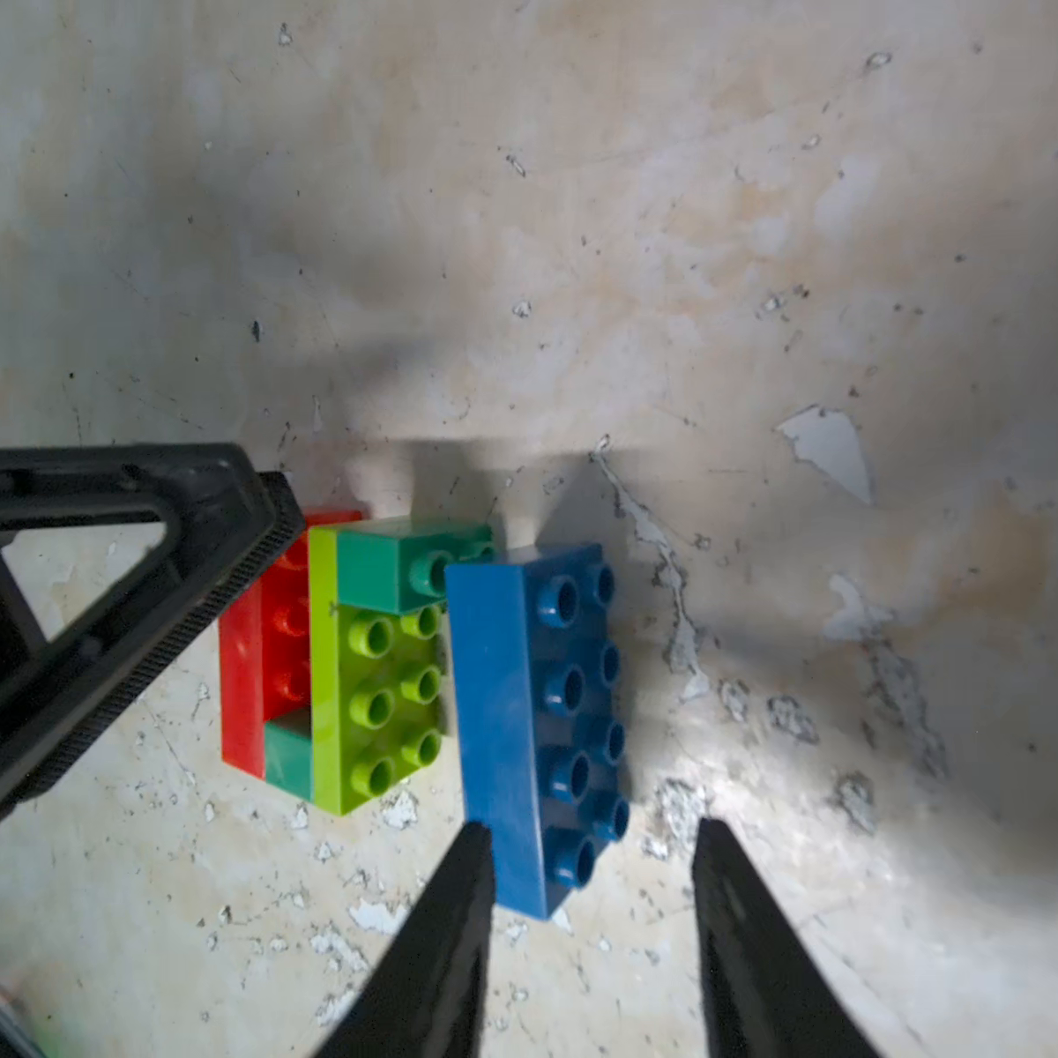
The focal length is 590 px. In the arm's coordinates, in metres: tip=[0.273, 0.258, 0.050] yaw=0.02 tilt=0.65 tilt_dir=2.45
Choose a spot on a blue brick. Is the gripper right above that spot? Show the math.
Blue brick: pixel (527, 715)
Where the gripper would land: (668, 756)
Error right in the image ~ -0.014 m
Error up in the image ~ 0.016 m
Image right, in the arm's axes = (cos(yaw), sin(yaw)) = (cos(0.02), sin(0.02)) = (1.000, 0.020)
Image up, in the arm's axes = (-sin(yaw), cos(yaw)) = (-0.020, 1.000)
Move = error right * image right + error up * image up = -0.014 * (1.000, 0.020) + 0.016 * (-0.020, 1.000) = (-0.014, 0.016) m
Goal = tip + move = (0.273, 0.258) + (-0.014, 0.016) = (0.259, 0.274) m
Length of the move = sqrt((-0.014)**2 + 0.016**2) = 0.021 m
Lined up (within 0.02 m)? 0.021 >= 0.02, so no
